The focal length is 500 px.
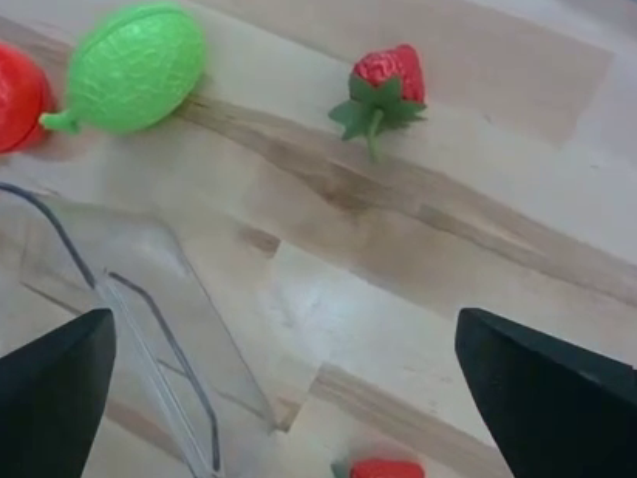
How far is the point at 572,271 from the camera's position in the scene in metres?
0.234

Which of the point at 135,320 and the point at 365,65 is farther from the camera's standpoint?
the point at 135,320

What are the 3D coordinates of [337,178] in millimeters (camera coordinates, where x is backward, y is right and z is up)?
(-242, 8, 28)

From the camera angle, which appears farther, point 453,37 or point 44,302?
point 44,302

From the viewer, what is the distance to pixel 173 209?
0.826 ft

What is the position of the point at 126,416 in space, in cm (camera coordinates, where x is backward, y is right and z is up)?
(-26.1, -10.5, -9.7)

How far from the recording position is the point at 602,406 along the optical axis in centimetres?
8.0

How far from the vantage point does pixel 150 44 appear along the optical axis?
0.678 ft

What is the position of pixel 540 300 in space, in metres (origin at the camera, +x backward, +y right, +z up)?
(-0.236, 0.097, -0.027)

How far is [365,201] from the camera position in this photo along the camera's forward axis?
241 mm

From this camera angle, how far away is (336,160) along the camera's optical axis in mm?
242

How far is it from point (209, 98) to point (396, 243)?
4.53 inches

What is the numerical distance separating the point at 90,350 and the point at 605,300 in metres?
0.220

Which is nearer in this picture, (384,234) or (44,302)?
(384,234)

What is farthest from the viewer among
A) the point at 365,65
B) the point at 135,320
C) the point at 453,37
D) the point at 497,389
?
the point at 135,320

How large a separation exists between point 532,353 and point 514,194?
0.503ft

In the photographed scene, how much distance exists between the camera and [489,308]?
9.39 inches

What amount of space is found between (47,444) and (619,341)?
23.5 cm

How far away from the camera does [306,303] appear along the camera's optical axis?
247mm

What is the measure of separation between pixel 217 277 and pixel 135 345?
6.0 cm

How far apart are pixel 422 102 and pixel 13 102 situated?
7.39 inches

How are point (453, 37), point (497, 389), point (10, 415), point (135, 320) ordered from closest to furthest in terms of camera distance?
point (10, 415) → point (497, 389) → point (453, 37) → point (135, 320)

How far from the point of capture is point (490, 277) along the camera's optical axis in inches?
9.35
